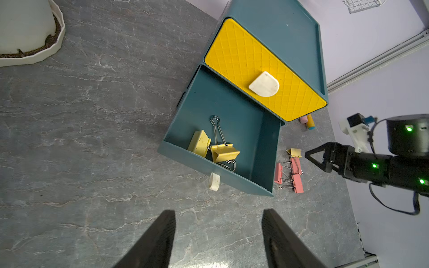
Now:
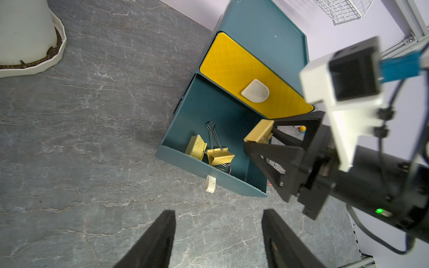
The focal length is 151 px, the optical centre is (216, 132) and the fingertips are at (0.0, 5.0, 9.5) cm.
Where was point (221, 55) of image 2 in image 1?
[228, 44]
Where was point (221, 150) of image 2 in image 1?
[226, 146]
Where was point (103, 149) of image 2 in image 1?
[104, 143]
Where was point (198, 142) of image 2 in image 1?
[202, 138]
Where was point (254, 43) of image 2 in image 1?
[264, 31]
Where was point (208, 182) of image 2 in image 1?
[212, 179]
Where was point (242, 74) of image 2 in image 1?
[250, 66]
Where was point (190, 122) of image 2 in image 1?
[193, 117]
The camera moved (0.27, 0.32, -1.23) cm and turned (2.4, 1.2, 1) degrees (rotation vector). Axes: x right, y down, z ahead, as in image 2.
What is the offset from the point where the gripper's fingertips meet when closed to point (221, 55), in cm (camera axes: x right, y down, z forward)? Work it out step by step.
Same point in image 1: (228, 44)
Lens distortion: small
With the camera's turn undone = (228, 44) rotated by (-2.4, -1.2, -1) degrees = (223, 52)
Disparity in y = 52 − 55 = -3 px, too small to triangulate
Depth ≈ 20.4 cm
Right of the camera ≈ 0.7 cm
Down from the camera ≈ -9.8 cm
Offset = (right, down, depth) − fingertips = (0.7, -9.8, 20.4) − (0.0, 5.0, 9.5) = (0.7, -14.8, 10.9) cm
Is that point where the fingertips would close? no
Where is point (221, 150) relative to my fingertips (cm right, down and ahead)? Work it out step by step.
Same point in image 1: (226, 146)
Lens distortion: small
With the camera's turn undone = (226, 146) rotated by (-2.4, -1.2, -1) degrees = (223, 152)
Disparity in x = 223 − 221 = 2 px, too small to triangulate
Depth ≈ 30.7 cm
Right of the camera ≈ 1.1 cm
Down from the camera ≈ 3.5 cm
Offset = (right, down, depth) − fingertips = (1.1, 3.5, 30.7) − (0.0, 5.0, 9.5) = (1.1, -1.5, 21.2) cm
Is that point where the fingertips would close? no
